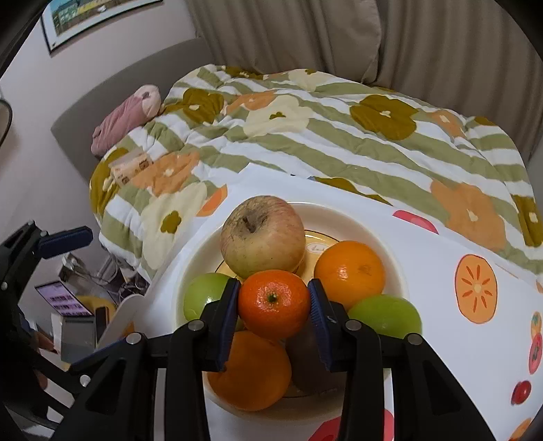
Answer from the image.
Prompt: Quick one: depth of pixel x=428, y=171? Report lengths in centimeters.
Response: From the viewpoint of this photo, pixel x=428, y=171 is 47.6 centimeters away.

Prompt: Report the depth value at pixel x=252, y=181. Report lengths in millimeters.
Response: Pixel x=252, y=181 sits 288 millimeters from the camera.

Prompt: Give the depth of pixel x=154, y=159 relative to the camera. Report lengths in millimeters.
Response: The camera is separated from pixel x=154, y=159 by 681 millimeters.

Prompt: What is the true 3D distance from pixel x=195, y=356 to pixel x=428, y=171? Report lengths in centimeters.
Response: From pixel x=195, y=356 to pixel x=428, y=171 it is 66.1 centimeters.

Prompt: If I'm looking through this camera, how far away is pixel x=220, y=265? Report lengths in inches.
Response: The camera is separated from pixel x=220, y=265 by 8.1 inches.

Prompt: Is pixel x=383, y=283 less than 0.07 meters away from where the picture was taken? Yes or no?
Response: No

